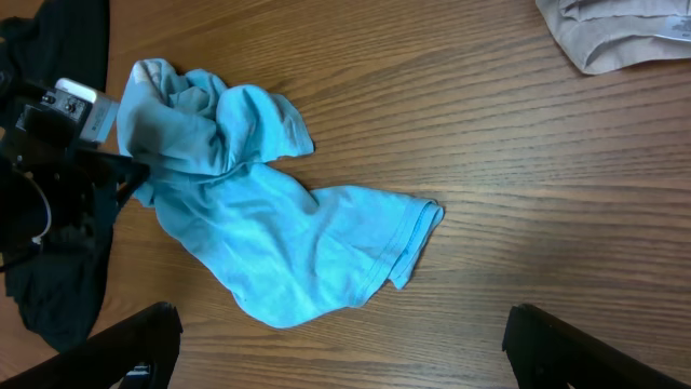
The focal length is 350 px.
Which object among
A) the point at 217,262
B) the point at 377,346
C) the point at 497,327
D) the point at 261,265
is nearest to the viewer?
the point at 497,327

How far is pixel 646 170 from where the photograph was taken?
0.243 m

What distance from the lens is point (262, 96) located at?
0.364 metres

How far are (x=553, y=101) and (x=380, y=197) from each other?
0.158 meters

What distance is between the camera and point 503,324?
0.285 metres

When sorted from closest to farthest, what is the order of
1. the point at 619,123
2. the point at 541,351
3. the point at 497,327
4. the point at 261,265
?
1. the point at 541,351
2. the point at 619,123
3. the point at 497,327
4. the point at 261,265

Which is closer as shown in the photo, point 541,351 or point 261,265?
point 541,351

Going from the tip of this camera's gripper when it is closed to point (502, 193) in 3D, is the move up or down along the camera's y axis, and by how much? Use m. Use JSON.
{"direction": "up", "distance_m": 0.034}

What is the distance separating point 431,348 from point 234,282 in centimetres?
21.5

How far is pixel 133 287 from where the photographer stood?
1.683 ft

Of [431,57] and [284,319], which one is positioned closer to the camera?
[431,57]

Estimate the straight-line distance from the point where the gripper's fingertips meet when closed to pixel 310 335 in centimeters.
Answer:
30.1

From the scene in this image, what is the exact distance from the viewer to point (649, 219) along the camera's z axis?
0.795ft

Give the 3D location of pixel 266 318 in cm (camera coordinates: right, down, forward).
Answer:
(-7.9, 13.0, 36.3)

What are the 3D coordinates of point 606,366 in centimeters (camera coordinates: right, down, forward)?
(4.6, 3.1, 6.1)

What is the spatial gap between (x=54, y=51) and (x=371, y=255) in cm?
61.9

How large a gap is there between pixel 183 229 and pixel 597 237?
42.1 centimetres

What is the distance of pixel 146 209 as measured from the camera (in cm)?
49.9

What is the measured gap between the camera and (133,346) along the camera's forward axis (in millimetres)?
74

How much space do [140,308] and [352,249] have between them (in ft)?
1.222

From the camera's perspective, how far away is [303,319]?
352 mm

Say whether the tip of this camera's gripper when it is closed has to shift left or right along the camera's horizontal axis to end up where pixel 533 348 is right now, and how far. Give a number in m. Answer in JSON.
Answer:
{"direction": "right", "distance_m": 0.045}

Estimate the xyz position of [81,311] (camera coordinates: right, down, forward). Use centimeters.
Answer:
(-41.8, 19.0, 55.6)

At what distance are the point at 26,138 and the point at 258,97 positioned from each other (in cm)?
19.5

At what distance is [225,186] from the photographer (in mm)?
405

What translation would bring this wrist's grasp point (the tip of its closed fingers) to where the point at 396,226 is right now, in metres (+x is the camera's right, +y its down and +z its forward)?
(0.049, -0.005, 0.218)

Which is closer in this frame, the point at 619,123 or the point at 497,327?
the point at 619,123
